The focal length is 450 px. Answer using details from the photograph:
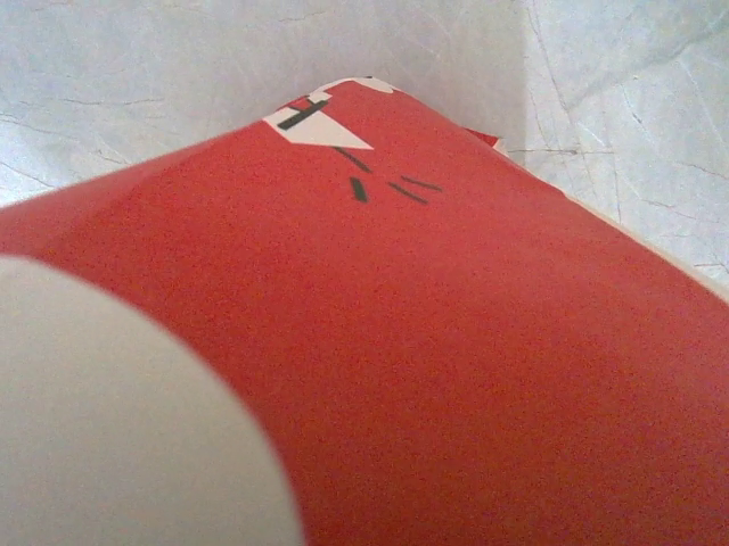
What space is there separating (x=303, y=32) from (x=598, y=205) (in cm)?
13.2

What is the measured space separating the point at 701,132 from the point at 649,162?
1.8cm

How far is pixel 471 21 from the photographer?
0.502 ft

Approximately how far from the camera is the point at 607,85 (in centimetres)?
15.8

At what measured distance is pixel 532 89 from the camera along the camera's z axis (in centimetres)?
16.1

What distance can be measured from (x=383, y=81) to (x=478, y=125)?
40mm

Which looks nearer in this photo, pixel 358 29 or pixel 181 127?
pixel 358 29

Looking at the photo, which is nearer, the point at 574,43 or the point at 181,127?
the point at 574,43

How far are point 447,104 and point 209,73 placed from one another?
0.091 m

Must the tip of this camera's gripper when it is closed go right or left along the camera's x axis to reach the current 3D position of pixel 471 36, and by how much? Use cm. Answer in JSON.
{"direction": "right", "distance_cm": 3.8}

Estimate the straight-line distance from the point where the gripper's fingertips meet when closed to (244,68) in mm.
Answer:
142

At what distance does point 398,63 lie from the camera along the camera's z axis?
0.162 metres

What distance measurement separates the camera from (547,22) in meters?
0.151

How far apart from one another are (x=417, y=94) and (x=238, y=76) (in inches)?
2.68

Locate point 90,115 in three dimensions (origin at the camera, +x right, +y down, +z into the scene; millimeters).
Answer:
(-110, -65, 182)

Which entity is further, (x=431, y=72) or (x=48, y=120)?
(x=48, y=120)

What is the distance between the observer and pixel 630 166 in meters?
0.171

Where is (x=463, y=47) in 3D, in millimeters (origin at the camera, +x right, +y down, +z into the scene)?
(37, -80, 157)

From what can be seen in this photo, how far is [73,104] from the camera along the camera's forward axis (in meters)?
0.180

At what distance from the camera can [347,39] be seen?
0.523ft

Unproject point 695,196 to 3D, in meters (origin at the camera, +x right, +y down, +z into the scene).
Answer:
(0.132, -0.031, 0.174)

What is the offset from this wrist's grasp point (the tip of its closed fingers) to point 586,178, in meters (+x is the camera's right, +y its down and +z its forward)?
(0.088, -0.073, 0.082)

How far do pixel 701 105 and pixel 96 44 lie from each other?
0.224 metres

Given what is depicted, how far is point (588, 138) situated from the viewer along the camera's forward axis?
0.167 m
